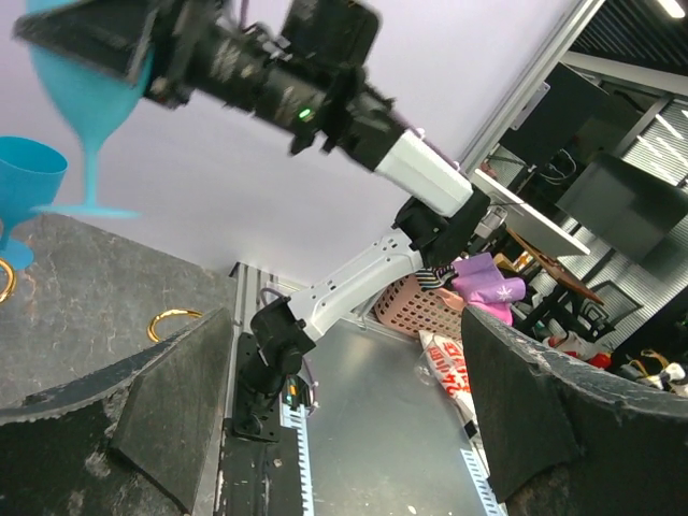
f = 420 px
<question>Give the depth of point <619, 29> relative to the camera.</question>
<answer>Roughly 386.7 centimetres</answer>
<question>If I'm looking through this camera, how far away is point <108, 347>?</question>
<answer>Roughly 55.8 centimetres</answer>
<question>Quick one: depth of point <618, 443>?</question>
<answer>Roughly 6.1 centimetres</answer>
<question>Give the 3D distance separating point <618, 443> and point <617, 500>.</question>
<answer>Roughly 1.2 centimetres</answer>
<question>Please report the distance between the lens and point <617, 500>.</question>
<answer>Roughly 6.5 centimetres</answer>
